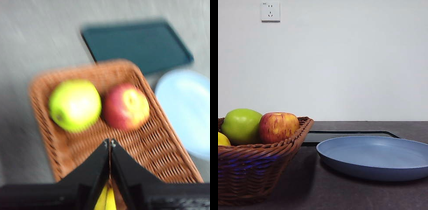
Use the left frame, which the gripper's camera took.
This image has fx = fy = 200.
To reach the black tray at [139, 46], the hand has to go right.
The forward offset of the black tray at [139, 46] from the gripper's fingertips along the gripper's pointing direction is 39.8 cm.
